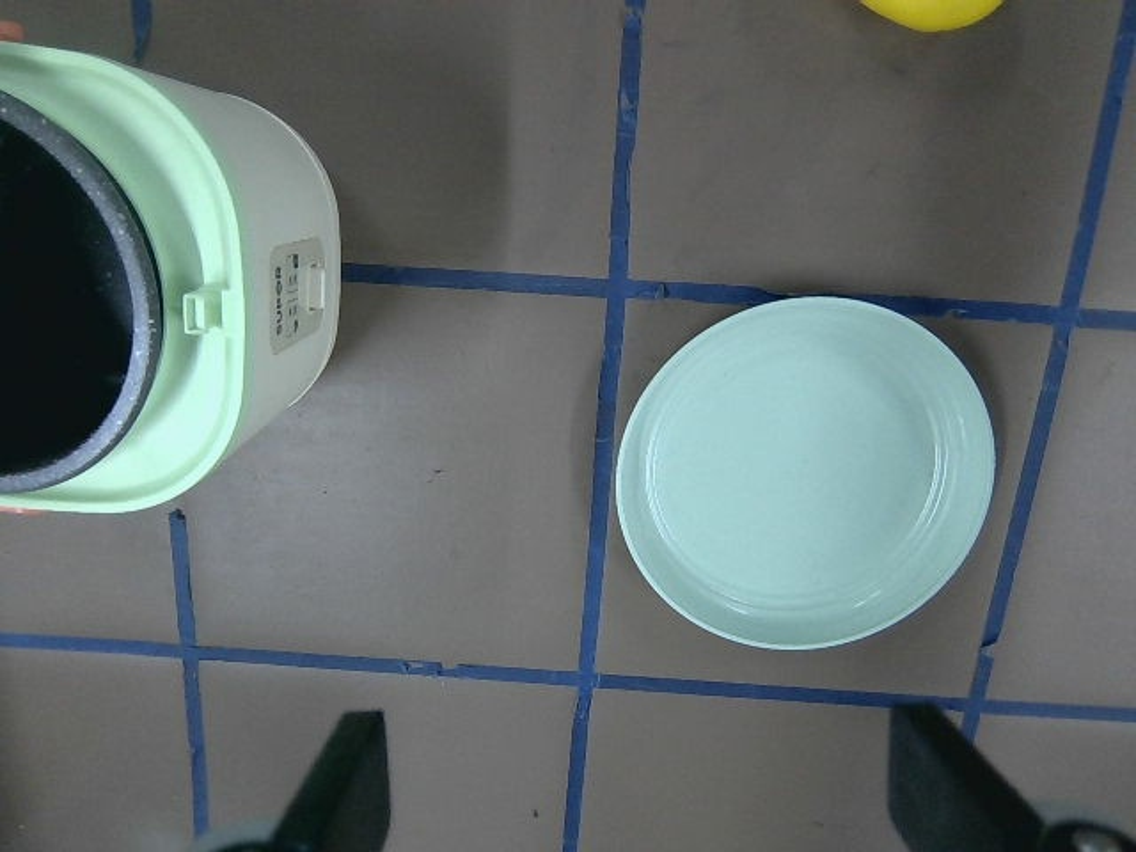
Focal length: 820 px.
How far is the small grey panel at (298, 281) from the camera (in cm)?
34.7
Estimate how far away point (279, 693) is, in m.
0.514
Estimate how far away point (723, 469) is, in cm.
45.4
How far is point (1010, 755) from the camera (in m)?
0.511
